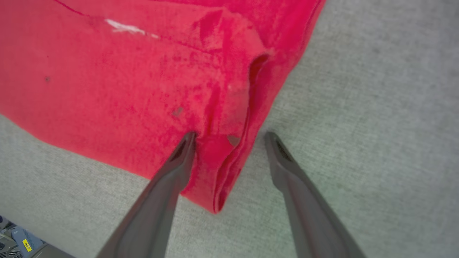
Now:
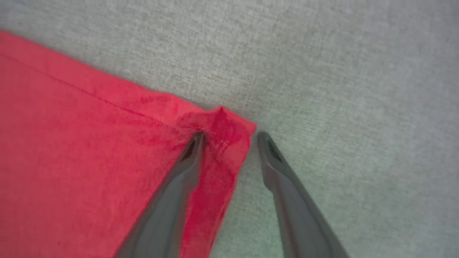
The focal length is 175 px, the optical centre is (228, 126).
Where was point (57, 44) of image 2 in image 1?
out of view
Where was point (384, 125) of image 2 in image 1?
out of view
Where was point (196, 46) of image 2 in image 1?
out of view
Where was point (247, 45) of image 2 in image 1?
out of view
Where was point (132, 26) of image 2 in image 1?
out of view
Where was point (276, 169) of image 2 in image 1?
on the gripper
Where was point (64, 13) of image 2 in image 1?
out of view
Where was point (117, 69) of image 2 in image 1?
out of view
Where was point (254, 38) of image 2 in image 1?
out of view
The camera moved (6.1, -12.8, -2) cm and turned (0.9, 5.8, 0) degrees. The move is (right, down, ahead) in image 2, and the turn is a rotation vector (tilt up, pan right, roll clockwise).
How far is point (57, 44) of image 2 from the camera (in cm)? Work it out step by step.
In image 1: out of view, so can't triangulate
Depth by eye ≈ 8.3 cm
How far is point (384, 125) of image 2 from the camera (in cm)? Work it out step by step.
In image 1: out of view, so can't triangulate
Depth by eye ≈ 9.5 cm
